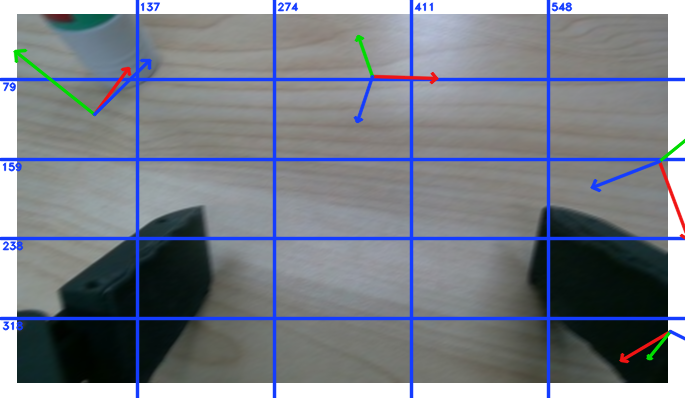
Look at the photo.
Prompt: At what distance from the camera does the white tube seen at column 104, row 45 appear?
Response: Depth: 11.5 centimeters.

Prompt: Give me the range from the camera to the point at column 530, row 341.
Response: Roughly 9.0 centimeters.

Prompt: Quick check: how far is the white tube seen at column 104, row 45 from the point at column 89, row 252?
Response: Looks like 7.1 centimeters.

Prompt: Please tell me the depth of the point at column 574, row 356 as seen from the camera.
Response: 8.8 centimeters.

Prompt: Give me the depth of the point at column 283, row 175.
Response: Depth: 11.3 centimeters.

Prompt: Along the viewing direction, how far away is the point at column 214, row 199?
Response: Approximately 10.9 centimeters.

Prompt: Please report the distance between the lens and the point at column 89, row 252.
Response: Maybe 10.1 centimeters.

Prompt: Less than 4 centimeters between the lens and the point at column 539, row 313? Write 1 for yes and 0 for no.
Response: 0

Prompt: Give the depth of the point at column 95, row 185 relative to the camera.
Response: The point at column 95, row 185 sits about 11.1 centimeters away.

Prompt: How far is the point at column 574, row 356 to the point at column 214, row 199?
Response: Somewhere around 11.4 centimeters.

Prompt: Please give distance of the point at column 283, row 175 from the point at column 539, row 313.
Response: It comes to 8.8 centimeters.

